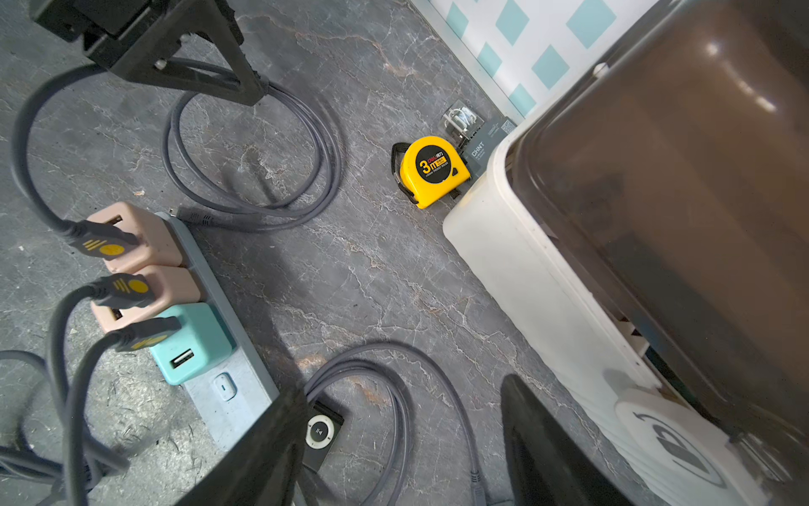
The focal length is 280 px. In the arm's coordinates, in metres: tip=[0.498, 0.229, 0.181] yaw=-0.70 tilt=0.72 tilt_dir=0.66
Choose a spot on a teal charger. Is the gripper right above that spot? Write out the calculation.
Teal charger: at (193, 342)
Where the gripper would land: (366, 351)
Error right in the picture ~ -0.110 m
Error up in the picture ~ 0.012 m
Picture right, in the arm's axes = (cos(yaw), sin(yaw)) = (cos(-0.70), sin(-0.70)) = (0.765, -0.644)
Picture up, in the arm's axes = (-sin(yaw), cos(yaw)) = (0.644, 0.765)
Move = error right * picture right + error up * picture up = -0.110 * (0.765, -0.644) + 0.012 * (0.644, 0.765) = (-0.076, 0.080) m
New position = tip + move = (0.498, 0.229) + (-0.076, 0.080) = (0.422, 0.309) m
Length of the move = sqrt((-0.076)**2 + 0.080**2) = 0.110 m
Lined up (within 0.02 m)? 0.110 >= 0.02, so no
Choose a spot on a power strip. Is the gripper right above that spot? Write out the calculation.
Power strip: at (226, 386)
Where the gripper would land: (366, 351)
Error right in the picture ~ -0.103 m
Error up in the picture ~ -0.019 m
Picture right, in the arm's axes = (cos(yaw), sin(yaw)) = (cos(-0.70), sin(-0.70)) = (0.765, -0.644)
Picture up, in the arm's axes = (-sin(yaw), cos(yaw)) = (0.644, 0.765)
Move = error right * picture right + error up * picture up = -0.103 * (0.765, -0.644) + (-0.019) * (0.644, 0.765) = (-0.091, 0.052) m
New position = tip + move = (0.498, 0.229) + (-0.091, 0.052) = (0.407, 0.281) m
Length of the move = sqrt((-0.091)**2 + 0.052**2) = 0.105 m
Lined up (within 0.02 m)? 0.105 >= 0.02, so no
